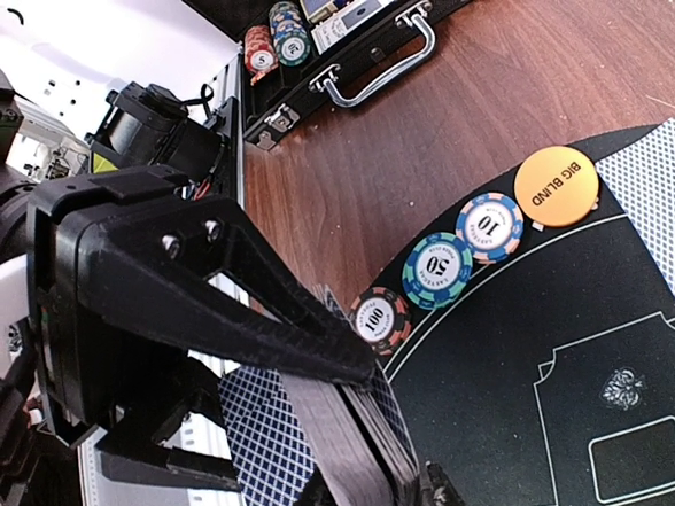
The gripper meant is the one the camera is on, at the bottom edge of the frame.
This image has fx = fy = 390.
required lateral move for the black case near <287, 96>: left
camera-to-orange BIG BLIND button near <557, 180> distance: 7.7 inches
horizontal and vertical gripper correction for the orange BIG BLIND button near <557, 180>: right: 3.9 inches, up: 2.2 inches
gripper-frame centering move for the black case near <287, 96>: left: 3.1 inches, up: 4.1 inches
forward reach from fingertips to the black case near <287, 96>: 11.6 inches
